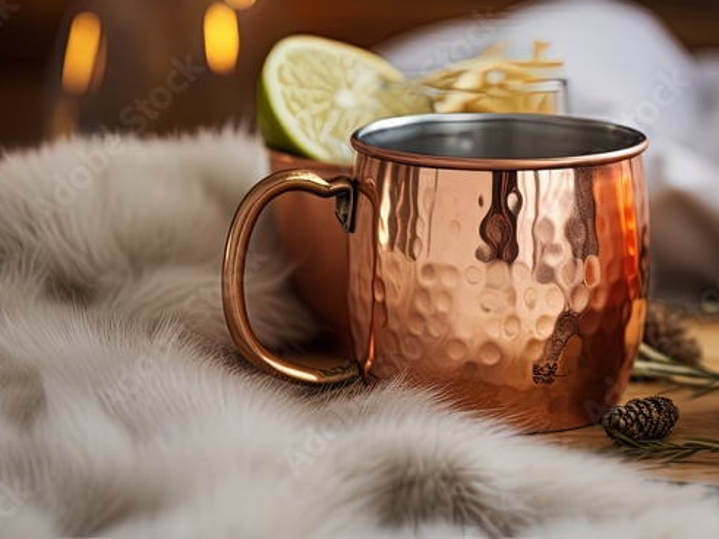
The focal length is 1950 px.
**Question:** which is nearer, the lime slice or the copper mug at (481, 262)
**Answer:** copper mug

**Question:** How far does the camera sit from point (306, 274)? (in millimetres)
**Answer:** 650

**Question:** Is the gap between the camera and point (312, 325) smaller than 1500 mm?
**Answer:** Yes.

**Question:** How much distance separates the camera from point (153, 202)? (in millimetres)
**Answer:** 648

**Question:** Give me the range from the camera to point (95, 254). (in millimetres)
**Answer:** 636

